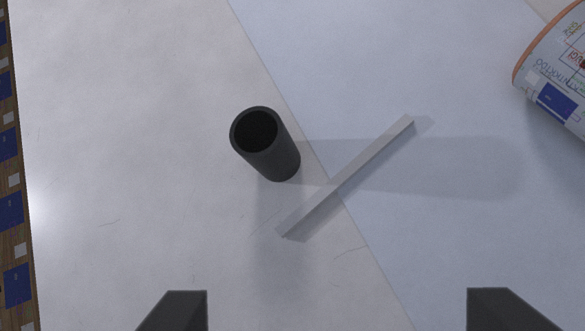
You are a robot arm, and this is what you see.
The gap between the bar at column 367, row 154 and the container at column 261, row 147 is 2.6 cm.
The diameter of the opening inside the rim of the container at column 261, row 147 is 3.3 cm.
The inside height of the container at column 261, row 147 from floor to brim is 6.1 cm.
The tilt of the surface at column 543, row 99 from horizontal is 89 degrees.
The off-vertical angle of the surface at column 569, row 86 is 33 degrees.
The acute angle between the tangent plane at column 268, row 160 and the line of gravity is 1 degree.
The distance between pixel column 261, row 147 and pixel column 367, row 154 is 8.6 cm.
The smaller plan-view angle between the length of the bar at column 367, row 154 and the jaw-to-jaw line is 39 degrees.
